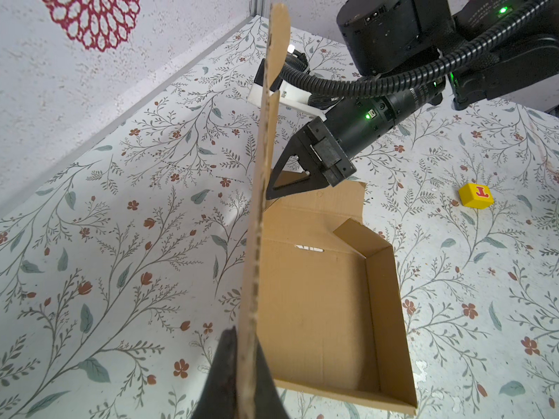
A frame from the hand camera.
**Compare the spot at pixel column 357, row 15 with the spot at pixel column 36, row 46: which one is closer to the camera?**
the spot at pixel column 357, row 15

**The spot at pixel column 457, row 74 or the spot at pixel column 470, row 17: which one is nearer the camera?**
the spot at pixel column 470, row 17

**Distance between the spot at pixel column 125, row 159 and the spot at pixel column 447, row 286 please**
about 19.2 inches

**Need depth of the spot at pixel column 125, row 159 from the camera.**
about 13.6 inches

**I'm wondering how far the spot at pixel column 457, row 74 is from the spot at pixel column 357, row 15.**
about 4.3 inches

